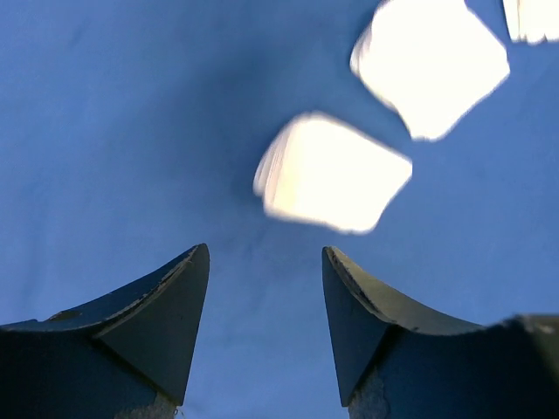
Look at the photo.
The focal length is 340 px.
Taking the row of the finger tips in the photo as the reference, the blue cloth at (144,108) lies above it.
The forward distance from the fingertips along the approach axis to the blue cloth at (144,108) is 6.5 cm.
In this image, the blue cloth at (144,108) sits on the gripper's left.
